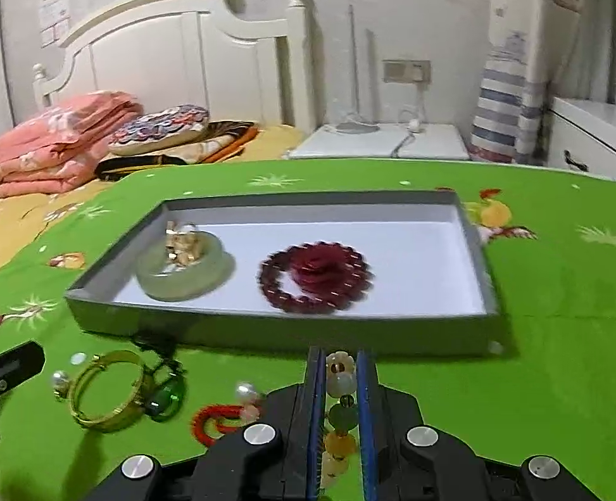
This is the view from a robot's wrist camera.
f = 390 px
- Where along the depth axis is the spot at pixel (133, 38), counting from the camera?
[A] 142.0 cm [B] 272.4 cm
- A
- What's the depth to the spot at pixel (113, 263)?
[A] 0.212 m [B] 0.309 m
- B
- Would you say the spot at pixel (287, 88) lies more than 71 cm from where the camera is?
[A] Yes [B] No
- A
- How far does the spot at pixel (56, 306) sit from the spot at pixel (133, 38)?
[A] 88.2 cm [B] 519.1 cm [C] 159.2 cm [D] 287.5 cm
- C
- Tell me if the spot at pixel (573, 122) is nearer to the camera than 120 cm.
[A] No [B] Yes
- B
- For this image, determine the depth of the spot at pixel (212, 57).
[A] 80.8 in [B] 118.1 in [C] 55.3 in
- C
